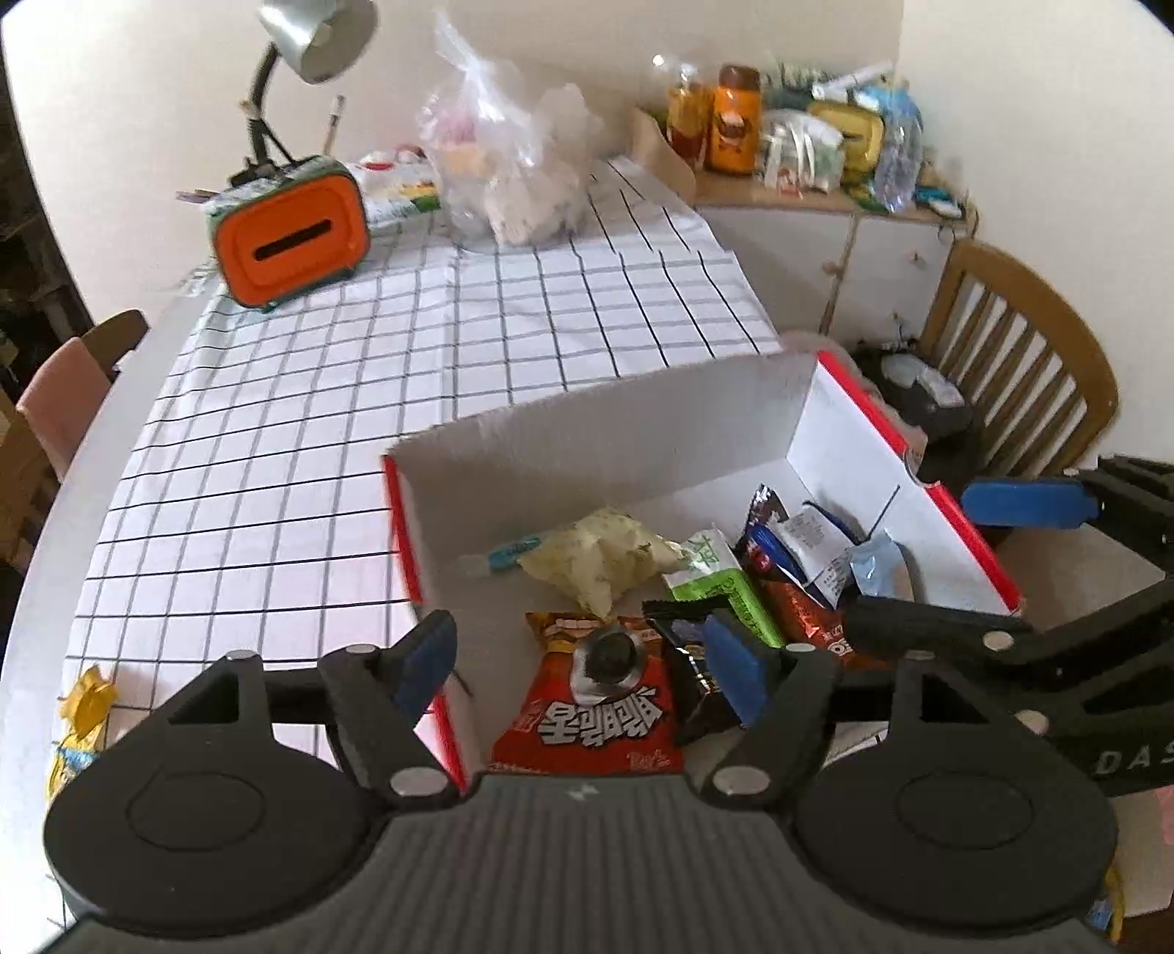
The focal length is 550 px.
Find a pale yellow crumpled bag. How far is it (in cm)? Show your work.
Pixel: (594, 557)
Edges: (575, 601), (629, 515)
Span in pixels = sqrt((629 - 575)**2 + (601 - 515)**2) = 102 px
Real span ~ 6.1 cm
Depth = focal length * real span / span in pixels = 550 * 6.1 / 102 = 32.9 cm
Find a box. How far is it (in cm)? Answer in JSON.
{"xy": [821, 434], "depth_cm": 35.4}
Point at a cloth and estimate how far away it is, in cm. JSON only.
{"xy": [366, 382], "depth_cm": 48.0}
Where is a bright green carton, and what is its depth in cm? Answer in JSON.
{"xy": [726, 587], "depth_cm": 30.7}
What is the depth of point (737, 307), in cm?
54.9
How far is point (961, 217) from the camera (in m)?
0.743
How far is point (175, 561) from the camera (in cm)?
35.3
